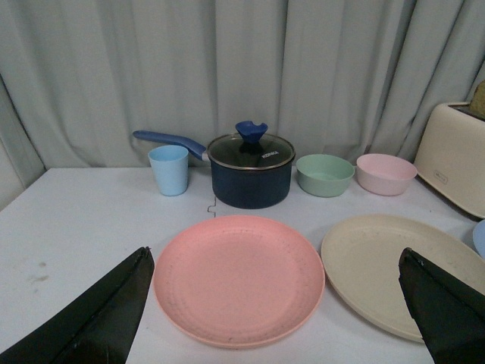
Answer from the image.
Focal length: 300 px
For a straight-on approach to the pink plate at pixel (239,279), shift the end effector 1.3 centimetres to the left and 25.3 centimetres down.
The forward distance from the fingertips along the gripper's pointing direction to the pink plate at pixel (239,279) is 22.2 centimetres.
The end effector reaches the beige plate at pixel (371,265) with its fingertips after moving 17.8 centimetres to the right, 24.7 centimetres down and 24.1 centimetres forward.
